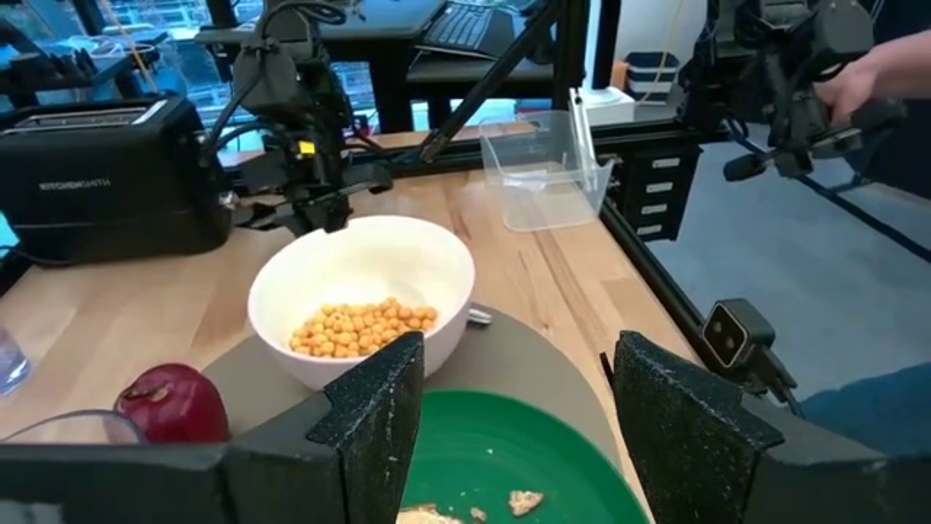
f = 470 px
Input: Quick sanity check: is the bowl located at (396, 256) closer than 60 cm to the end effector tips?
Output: yes
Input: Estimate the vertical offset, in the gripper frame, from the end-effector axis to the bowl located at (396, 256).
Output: down: 9.3 cm
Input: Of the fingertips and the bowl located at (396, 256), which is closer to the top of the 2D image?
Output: the bowl located at (396, 256)
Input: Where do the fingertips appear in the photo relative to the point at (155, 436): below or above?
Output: above
